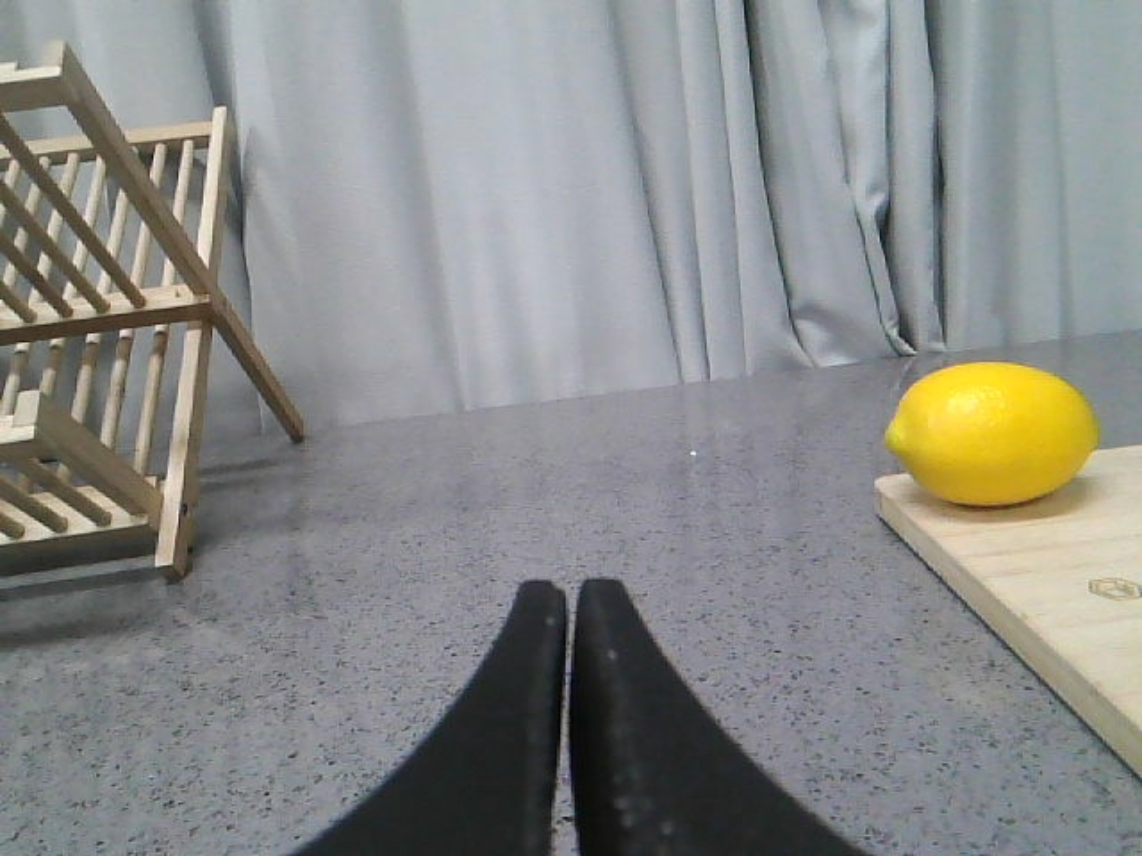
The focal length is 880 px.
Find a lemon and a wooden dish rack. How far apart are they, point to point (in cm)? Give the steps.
Lemon: at (993, 432), depth ≈ 37.1 cm
Wooden dish rack: at (97, 339), depth ≈ 57.3 cm
Gap across the image ≈ 48.5 cm
Depth gap = 57.3 − 37.1 = 20.2 cm
Straight-line distance = √(gap across the image² + depth gap²) = √(48.5² + 20.2²) = 52.5 cm
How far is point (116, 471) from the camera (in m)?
0.45
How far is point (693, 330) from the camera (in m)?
0.79
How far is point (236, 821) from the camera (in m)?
0.29
